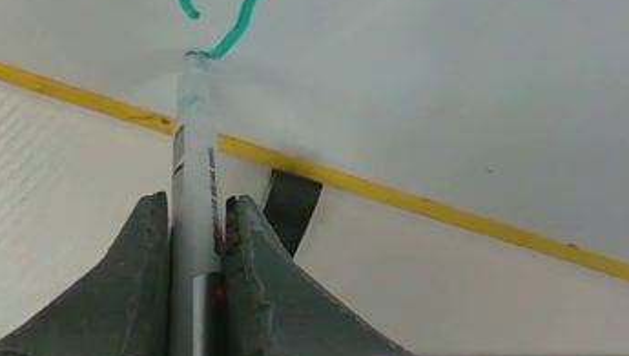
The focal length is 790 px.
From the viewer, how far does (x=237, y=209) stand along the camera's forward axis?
133 millimetres

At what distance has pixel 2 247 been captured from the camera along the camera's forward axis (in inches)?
8.77

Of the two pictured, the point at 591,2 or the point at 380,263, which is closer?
the point at 591,2

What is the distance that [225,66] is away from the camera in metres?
0.203

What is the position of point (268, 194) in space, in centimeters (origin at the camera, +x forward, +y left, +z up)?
(21.9, 1.3, -0.4)

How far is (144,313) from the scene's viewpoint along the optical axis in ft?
0.292

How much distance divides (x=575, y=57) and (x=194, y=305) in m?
0.120

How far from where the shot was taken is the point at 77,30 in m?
0.199

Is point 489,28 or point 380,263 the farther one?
point 380,263

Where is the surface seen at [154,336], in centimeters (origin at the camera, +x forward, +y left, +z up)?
(8.9, 1.8, -1.8)

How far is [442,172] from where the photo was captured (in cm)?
22.1

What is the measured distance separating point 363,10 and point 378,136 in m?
0.040

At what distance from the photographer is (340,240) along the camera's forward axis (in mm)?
248

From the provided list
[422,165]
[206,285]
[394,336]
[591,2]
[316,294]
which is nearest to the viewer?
[316,294]

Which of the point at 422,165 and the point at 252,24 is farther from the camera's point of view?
the point at 422,165

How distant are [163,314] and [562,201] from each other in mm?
148

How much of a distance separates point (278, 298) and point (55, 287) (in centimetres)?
15.1

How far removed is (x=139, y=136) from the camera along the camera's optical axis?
0.235m

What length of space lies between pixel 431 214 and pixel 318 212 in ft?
0.115

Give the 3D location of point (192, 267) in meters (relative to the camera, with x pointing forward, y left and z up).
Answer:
(0.119, 0.019, -0.013)

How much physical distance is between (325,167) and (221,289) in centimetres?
11.1

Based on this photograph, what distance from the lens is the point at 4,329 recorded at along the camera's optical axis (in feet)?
0.728

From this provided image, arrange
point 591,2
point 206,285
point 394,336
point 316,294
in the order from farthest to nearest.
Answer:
point 394,336 → point 591,2 → point 206,285 → point 316,294
